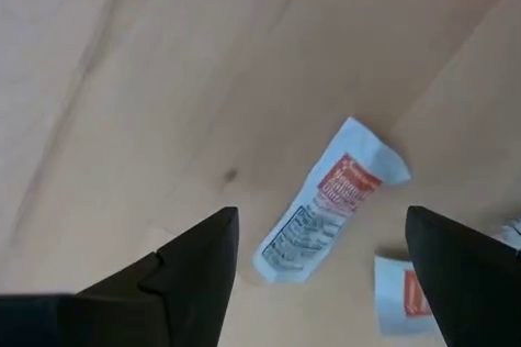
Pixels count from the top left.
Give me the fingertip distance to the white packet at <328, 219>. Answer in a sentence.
The distance separating the white packet at <328, 219> from the fingertips is 19 mm.

